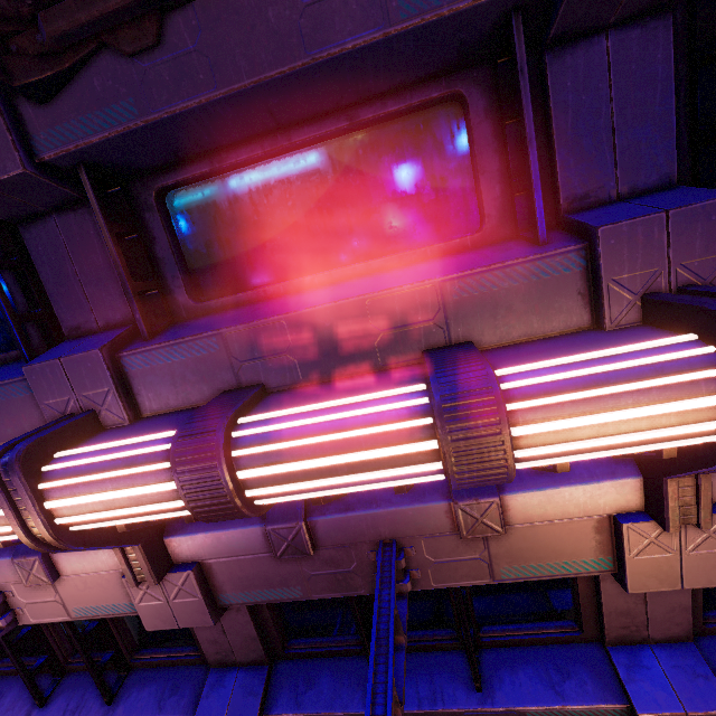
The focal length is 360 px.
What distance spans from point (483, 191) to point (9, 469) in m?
4.37

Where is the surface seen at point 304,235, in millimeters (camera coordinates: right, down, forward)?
(-529, -1219, 3562)

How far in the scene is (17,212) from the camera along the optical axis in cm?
339

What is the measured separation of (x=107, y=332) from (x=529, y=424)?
391 centimetres

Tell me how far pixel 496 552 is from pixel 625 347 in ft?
7.51

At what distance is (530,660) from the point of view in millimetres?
4195

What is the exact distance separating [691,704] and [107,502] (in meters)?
5.73

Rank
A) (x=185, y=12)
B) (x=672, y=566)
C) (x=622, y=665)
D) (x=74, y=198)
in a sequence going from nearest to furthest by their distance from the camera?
1. (x=185, y=12)
2. (x=672, y=566)
3. (x=74, y=198)
4. (x=622, y=665)

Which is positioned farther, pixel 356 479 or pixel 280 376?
pixel 280 376

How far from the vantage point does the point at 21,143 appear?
2895 millimetres

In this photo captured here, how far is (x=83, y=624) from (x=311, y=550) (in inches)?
184

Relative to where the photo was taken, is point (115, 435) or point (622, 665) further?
point (622, 665)

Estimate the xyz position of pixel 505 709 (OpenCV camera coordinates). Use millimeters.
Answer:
(1608, 3847, 3914)

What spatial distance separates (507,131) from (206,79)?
2.37 m

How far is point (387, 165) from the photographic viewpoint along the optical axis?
3.31 meters

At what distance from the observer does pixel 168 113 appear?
2762mm

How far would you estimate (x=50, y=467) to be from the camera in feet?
9.21

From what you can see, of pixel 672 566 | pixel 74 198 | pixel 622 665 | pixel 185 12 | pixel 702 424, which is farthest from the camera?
pixel 622 665

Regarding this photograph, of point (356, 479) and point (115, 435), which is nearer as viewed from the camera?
point (356, 479)

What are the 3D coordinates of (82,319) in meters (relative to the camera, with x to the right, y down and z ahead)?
(-2.90, -0.41, 3.77)

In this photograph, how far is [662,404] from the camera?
80.5 inches

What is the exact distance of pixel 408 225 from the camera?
135 inches

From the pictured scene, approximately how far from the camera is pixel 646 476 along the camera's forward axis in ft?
9.78
